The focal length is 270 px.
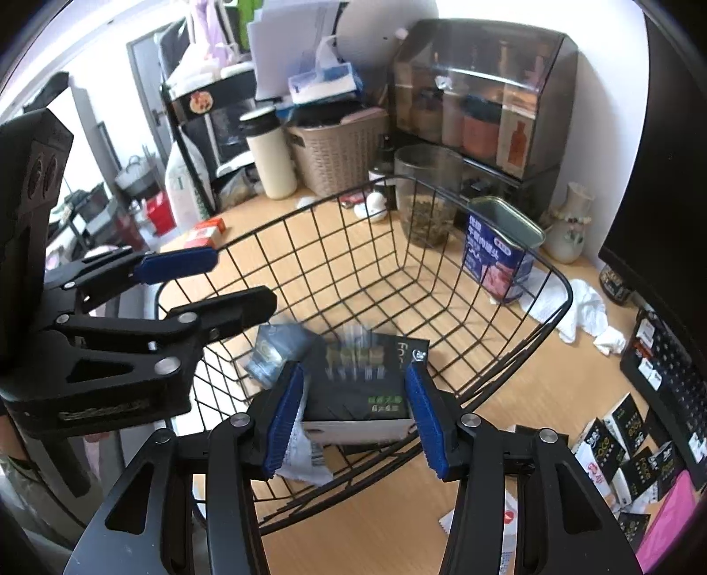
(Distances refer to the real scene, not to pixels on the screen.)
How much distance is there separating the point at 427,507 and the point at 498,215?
0.31 meters

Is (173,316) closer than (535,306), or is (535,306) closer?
(173,316)

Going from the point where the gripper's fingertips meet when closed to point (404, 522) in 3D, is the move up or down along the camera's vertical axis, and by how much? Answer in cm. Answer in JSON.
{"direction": "down", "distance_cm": 14.4}

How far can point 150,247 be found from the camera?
179.9 centimetres

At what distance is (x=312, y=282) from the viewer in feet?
1.11

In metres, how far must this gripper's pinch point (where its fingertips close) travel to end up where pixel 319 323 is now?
0.17

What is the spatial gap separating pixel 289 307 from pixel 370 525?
237mm

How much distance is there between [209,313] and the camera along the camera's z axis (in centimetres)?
10.0

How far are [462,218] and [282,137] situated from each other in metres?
0.33

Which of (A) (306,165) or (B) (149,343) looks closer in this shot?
(B) (149,343)

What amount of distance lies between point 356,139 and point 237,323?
37.9 centimetres

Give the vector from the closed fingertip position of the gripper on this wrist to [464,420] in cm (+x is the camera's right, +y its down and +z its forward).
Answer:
(3.4, 0.2, -5.5)

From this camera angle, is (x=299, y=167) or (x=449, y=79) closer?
(x=449, y=79)

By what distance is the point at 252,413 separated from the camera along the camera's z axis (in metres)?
0.08

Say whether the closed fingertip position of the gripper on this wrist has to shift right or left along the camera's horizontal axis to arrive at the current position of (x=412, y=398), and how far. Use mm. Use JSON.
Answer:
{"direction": "right", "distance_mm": 23}

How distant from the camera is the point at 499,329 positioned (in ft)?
0.87

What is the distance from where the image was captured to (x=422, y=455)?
0.20 m

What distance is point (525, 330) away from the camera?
0.26 meters

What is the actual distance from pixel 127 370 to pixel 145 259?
10.0 cm

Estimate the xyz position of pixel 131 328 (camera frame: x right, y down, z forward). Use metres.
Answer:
(-0.078, 0.011, 0.073)

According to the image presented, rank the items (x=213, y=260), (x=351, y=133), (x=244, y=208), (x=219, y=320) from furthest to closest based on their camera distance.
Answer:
(x=244, y=208) > (x=351, y=133) > (x=213, y=260) > (x=219, y=320)

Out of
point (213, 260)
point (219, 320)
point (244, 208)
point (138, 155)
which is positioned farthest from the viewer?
point (138, 155)

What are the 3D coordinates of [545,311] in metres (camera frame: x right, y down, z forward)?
(0.216, 0.015, 0.250)

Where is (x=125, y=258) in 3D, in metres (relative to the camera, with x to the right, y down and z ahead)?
(-0.138, -0.023, 0.122)

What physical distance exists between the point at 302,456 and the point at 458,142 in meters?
0.39

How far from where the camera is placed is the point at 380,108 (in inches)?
14.40

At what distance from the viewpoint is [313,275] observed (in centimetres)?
34.9
